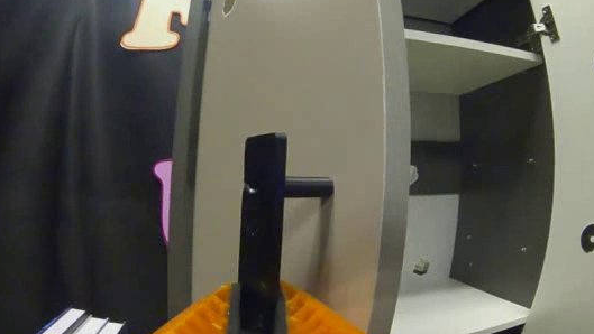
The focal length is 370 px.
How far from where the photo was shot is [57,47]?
0.75m

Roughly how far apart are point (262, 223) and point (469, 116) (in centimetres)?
68.8

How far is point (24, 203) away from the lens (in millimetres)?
657

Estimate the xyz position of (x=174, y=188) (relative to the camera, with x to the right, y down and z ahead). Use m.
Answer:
(-0.115, 0.026, 0.326)

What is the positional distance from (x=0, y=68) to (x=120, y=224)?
0.53 m

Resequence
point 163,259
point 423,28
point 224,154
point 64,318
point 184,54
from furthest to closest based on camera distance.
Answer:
1. point 163,259
2. point 423,28
3. point 64,318
4. point 184,54
5. point 224,154

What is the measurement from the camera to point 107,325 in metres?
0.50

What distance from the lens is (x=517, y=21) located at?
1.583ft

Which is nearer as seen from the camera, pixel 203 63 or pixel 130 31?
pixel 203 63

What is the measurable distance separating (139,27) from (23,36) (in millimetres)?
341

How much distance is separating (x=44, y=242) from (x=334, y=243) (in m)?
0.86

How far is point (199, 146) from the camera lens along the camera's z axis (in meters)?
0.33

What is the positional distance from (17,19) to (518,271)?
1.16m

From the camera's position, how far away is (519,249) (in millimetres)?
510

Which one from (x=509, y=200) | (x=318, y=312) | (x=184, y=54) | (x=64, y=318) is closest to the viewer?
(x=318, y=312)

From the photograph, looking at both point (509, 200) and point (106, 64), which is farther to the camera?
point (106, 64)

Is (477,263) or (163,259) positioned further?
(163,259)

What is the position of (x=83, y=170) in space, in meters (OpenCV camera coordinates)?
(-0.555, 0.027, 0.825)

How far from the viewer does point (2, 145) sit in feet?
1.94

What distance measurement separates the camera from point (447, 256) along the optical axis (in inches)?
28.63

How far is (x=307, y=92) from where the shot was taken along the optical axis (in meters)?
0.17

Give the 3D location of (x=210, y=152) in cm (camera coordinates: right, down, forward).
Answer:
(-7.3, -1.3, 29.5)

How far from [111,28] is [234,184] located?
904 millimetres
